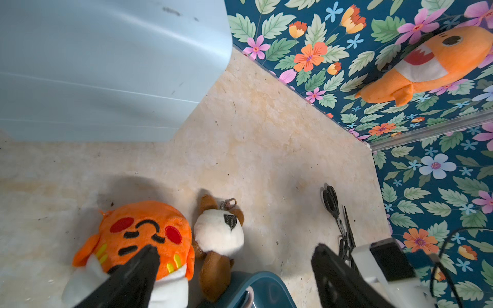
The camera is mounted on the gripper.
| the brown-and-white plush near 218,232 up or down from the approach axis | Down |
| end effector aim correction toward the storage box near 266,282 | Right: 34 mm, then down: 138 mm |
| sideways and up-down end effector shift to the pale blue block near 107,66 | Left: 74 mm, then up: 86 mm |
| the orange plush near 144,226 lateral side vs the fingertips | Left |
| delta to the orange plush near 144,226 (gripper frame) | Left: 83 mm, then down: 34 mm, then forward: 47 mm |
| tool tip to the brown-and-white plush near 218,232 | 119 mm |
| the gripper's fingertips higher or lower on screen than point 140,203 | Lower |
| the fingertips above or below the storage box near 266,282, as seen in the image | Above |
